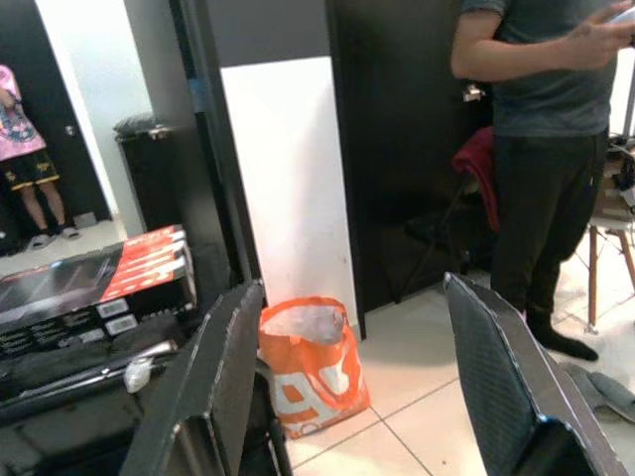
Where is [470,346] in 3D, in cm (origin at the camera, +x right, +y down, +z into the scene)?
(3.4, 2.6, 9.2)

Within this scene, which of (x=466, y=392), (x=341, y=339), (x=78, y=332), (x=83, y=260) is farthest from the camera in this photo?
(x=341, y=339)

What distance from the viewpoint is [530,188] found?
3.524 feet

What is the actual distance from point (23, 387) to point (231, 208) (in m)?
0.732

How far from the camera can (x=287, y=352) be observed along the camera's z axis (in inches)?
39.54

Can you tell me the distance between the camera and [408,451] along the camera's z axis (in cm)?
104.2

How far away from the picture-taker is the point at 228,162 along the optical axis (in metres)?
1.077

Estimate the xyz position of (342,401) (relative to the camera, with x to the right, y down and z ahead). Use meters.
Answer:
(0.061, 0.451, 1.090)

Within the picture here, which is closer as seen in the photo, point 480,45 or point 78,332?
point 78,332

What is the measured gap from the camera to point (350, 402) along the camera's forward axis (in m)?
1.108

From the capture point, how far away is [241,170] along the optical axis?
110.0 cm

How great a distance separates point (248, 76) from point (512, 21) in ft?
2.083

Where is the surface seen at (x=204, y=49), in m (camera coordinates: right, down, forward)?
(-0.276, -0.444, 0.971)

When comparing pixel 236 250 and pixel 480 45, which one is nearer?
pixel 480 45

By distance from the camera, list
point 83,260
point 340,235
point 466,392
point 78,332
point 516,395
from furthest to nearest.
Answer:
1. point 340,235
2. point 83,260
3. point 78,332
4. point 466,392
5. point 516,395

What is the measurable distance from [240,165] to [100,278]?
54.0cm

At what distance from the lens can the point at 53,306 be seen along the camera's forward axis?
580 mm

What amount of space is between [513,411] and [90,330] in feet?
2.032

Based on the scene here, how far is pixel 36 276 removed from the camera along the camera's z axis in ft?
2.342

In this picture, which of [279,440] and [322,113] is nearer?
[279,440]

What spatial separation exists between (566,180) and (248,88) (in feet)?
2.858

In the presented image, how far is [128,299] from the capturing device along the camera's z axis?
573 millimetres

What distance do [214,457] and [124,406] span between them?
19.34 inches
